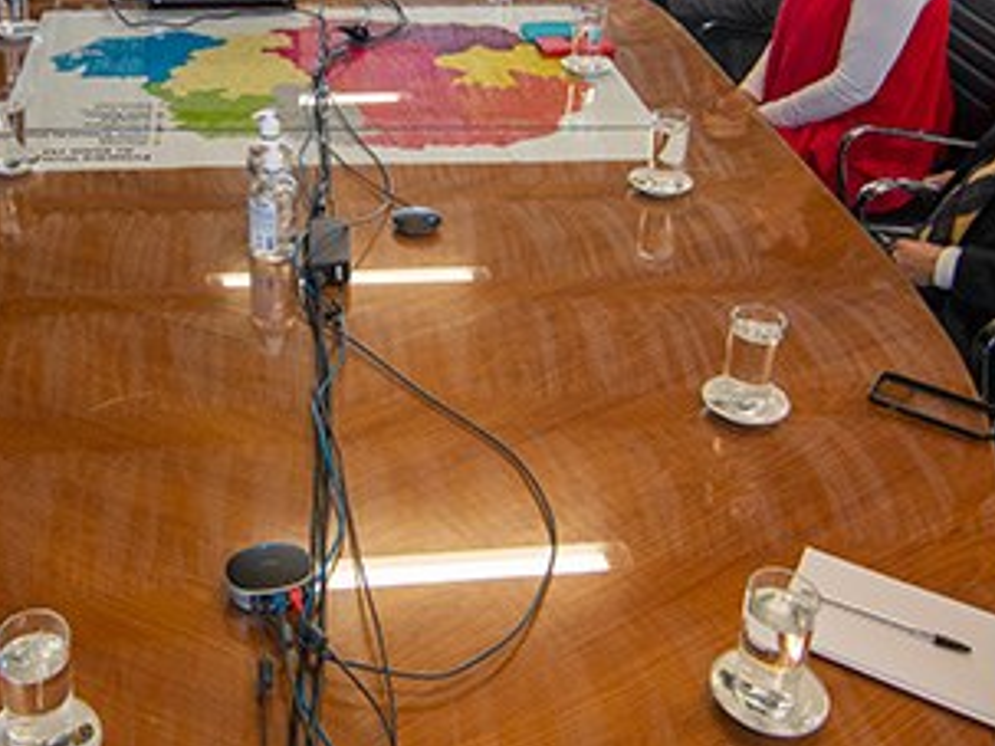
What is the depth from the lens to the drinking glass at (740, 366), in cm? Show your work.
Edges: (745, 305), (746, 429)
Real size across the view ≈ 14.8 cm
Size in pixels = sqrt((746 - 745)^2 + (429 - 305)^2) = 124 px
Focal length ≈ 1360 px
Distance from the camera = focal length * real size / size in pixels = 1360 * 14.8 / 124 = 162.3 cm
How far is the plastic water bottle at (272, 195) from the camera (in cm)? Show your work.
Edges: (272, 107), (272, 263)
Real size across the view ≈ 22.3 cm
Size in pixels = 263 - 107 = 156 px
Distance from the camera = focal length * real size / size in pixels = 1360 * 22.3 / 156 = 194.4 cm
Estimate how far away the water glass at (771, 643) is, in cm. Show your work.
Edges: (772, 569), (772, 738)
Real size across the view ≈ 14.8 cm
Size in pixels = 738 - 569 = 169 px
Distance from the camera = focal length * real size / size in pixels = 1360 * 14.8 / 169 = 119.1 cm
